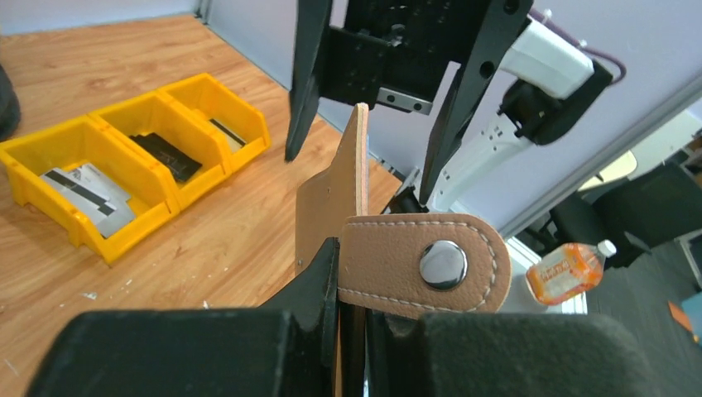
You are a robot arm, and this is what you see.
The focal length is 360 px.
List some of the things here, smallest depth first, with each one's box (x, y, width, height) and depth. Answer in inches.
1. yellow plastic bin: [0, 116, 180, 147], 19.6 in
2. yellow plastic bin: [90, 92, 141, 117], 23.5 in
3. black card: [130, 132, 72, 51], 23.9 in
4. yellow plastic bin: [158, 73, 113, 99], 27.8 in
5. orange drink bottle: [526, 240, 90, 65], 30.6 in
6. black office chair: [547, 164, 155, 104], 85.8 in

